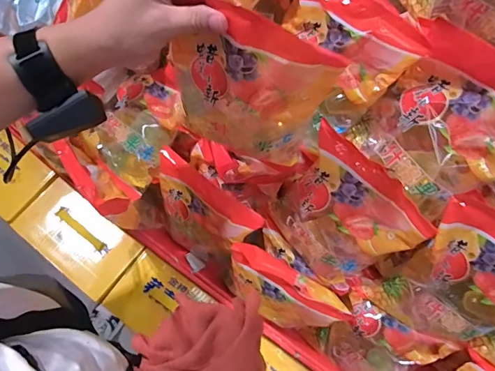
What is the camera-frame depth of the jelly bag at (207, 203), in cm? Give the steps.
Edge pixels: (159, 168), (264, 246)
Actual span across the line of sight: about 19.8 cm
Apparent span = sqrt((264 - 159)^2 + (246 - 168)^2) = 131 px
Focal length: about 410 px
Depth = focal length * actual span / apparent span = 410 * 19.8 / 131 = 62.0 cm
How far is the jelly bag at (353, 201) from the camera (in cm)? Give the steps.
Edge pixels: (321, 118), (427, 240)
Actual span across the line of sight: about 20.3 cm
Apparent span = sqrt((427 - 321)^2 + (240 - 118)^2) = 162 px
Depth = focal length * actual span / apparent span = 410 * 20.3 / 162 = 51.4 cm
